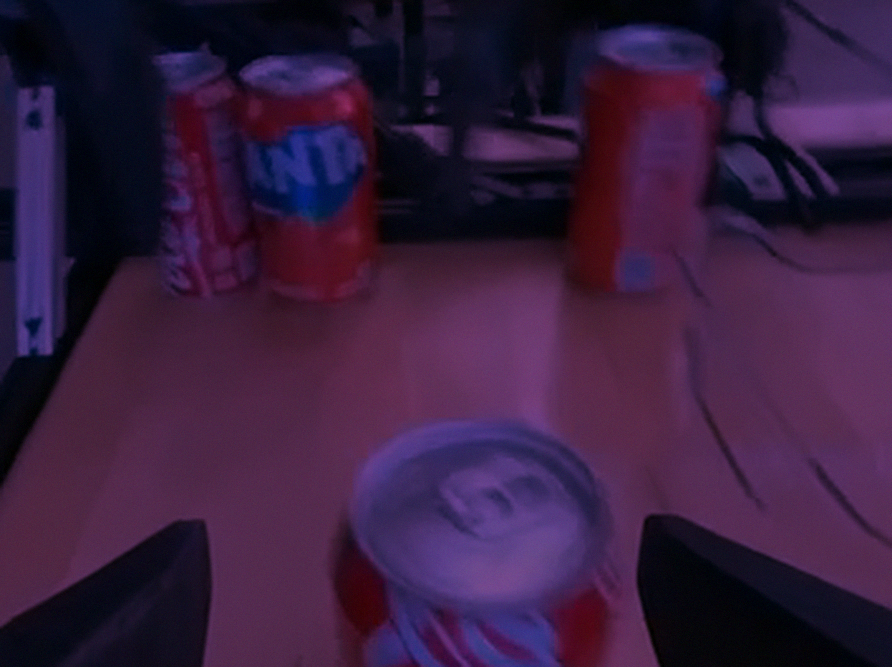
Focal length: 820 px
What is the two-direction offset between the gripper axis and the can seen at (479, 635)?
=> 1 cm to the right / 3 cm down
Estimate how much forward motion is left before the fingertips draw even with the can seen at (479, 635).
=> 3 cm
